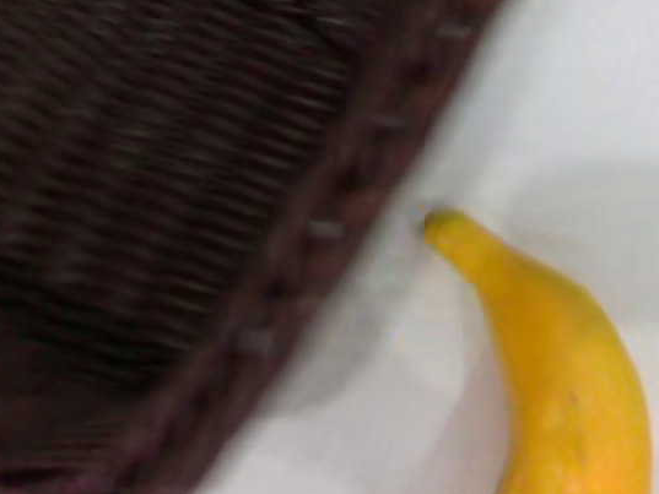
**Question:** depth from camera for the basket located at (162, 216)
Give it in cm. A rough figure will do.
**Answer:** 23

**Question:** How far from the camera would you say point (131, 260) is? Give it in cm. A rough figure will do.
**Answer:** 22

**Question:** What distance is there between point (9, 300) and the basket located at (162, 216)? Give it in cm. A rough figure will do.
**Answer:** 5

